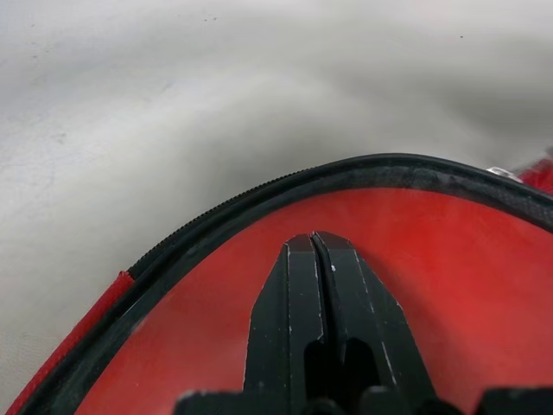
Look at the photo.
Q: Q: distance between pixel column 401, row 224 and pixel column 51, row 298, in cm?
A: 12.3
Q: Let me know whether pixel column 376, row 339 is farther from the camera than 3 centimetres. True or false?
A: true
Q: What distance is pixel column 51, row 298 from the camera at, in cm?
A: 11.7
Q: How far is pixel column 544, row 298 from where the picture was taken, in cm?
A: 10.1
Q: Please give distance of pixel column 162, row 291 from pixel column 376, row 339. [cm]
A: 6.1
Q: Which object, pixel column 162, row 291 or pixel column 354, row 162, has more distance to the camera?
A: pixel column 354, row 162
